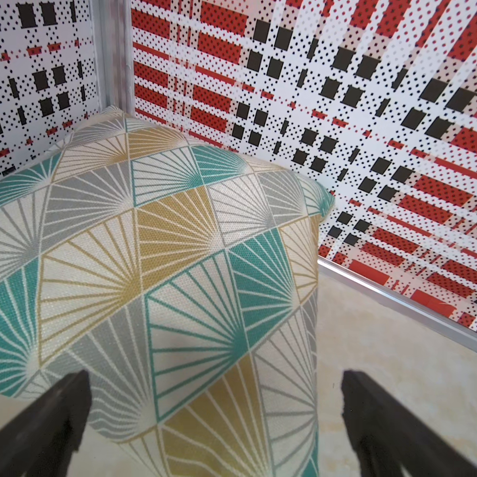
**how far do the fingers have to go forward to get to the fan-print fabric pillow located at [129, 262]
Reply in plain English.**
Along the gripper's pointing direction, the fan-print fabric pillow located at [129, 262] lies ahead of the fingertips by 105mm.

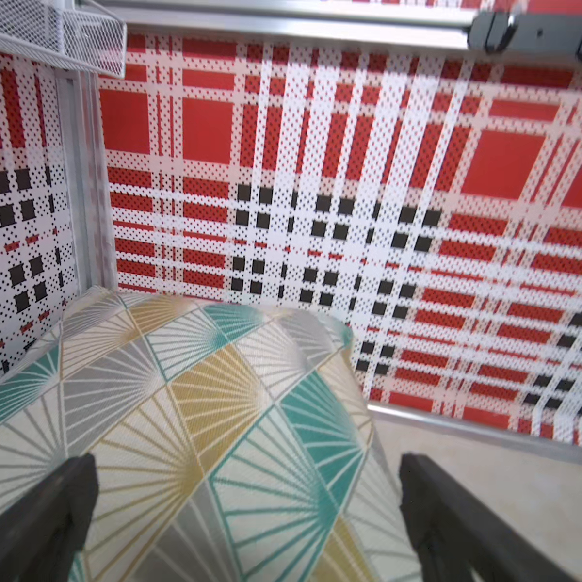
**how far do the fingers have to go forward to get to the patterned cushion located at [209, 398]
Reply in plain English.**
Along the gripper's pointing direction, the patterned cushion located at [209, 398] lies ahead of the fingertips by 116mm.

